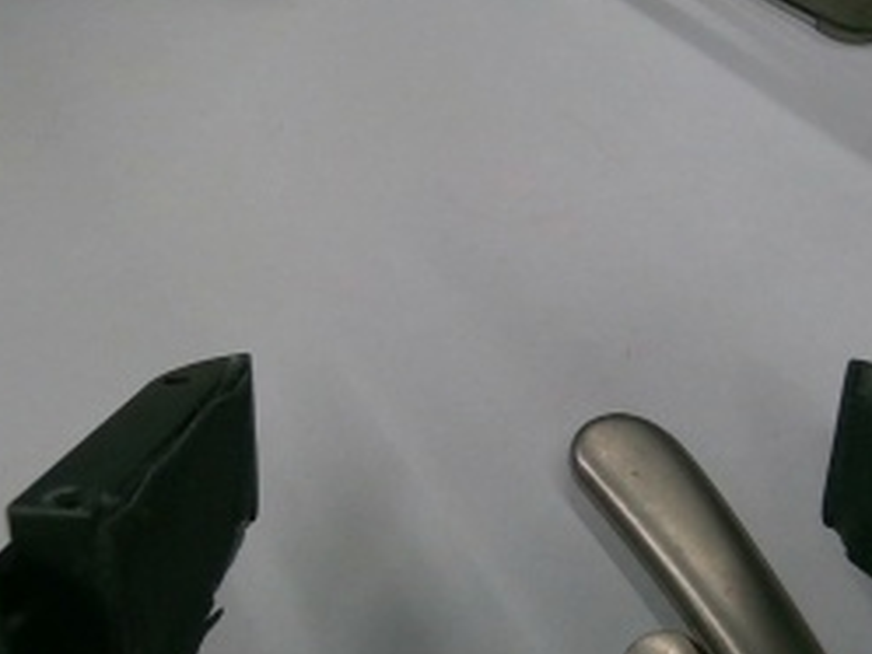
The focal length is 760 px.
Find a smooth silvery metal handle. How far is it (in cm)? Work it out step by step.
Position in the image: (649, 487)
Edge pixels: (689, 622), (766, 567)
Size in the image = sqrt((766 - 689)^2 + (622 - 567)^2) = 95 px
Real size ≈ 1.4 cm
Distance = focal length * real size / size in the image = 760 * 1.4 / 95 = 11.2 cm
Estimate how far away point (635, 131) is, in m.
0.18
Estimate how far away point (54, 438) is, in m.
0.14
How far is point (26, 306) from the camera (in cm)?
15.7
